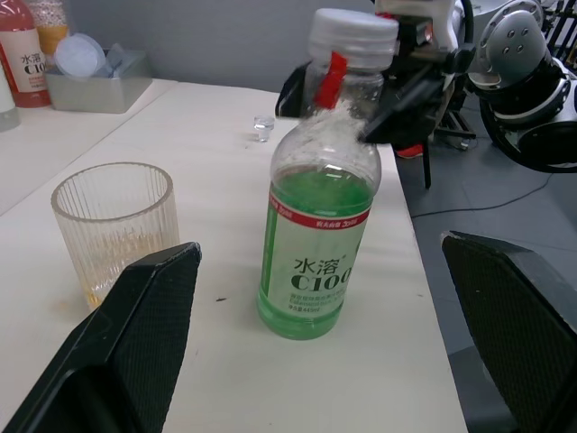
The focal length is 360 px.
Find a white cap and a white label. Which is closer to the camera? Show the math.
White cap: at (361, 36), depth ≈ 15.4 cm
White label: at (22, 54), depth ≈ 49.7 cm
Comparison: 15.4 < 49.7
Closer: white cap
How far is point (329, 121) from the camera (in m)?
0.18
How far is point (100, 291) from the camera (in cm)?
22.0
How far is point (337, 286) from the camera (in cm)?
22.6
